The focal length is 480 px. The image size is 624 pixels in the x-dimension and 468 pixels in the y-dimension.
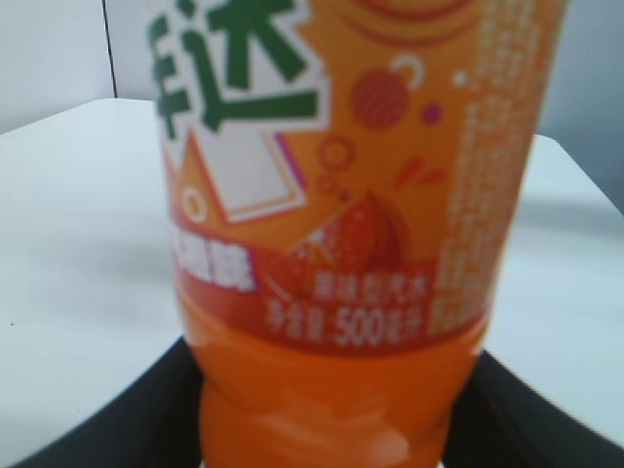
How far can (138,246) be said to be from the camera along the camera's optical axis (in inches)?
11.08

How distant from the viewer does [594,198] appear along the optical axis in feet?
1.27

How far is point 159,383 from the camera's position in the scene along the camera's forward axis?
0.253ft

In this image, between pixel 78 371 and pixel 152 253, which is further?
pixel 152 253

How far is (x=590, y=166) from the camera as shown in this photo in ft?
1.78

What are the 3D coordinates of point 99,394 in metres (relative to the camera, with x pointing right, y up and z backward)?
(-0.082, -0.066, -0.183)

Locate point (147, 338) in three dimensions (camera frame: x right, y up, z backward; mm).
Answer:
(-74, -52, -212)

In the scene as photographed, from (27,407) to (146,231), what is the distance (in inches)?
5.41

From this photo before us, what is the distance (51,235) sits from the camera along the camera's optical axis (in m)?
0.28

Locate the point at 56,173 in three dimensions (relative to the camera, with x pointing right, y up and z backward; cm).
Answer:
(-19.4, 3.6, -36.1)

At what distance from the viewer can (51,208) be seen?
0.31 meters

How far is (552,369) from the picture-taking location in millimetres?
205

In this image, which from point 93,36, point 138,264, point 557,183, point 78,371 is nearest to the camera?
point 78,371

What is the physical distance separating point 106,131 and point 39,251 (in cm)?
22.0

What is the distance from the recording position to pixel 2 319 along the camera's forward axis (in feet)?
0.70

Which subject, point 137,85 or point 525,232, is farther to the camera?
point 137,85

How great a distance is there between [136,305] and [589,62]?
0.49 m

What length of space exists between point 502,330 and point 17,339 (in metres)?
0.21

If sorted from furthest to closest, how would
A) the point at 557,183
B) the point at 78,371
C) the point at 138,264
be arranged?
the point at 557,183 > the point at 138,264 > the point at 78,371

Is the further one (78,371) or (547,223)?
(547,223)

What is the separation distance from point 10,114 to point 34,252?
29.8 centimetres

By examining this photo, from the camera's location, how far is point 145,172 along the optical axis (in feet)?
1.25

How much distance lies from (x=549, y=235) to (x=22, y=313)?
1.004 ft
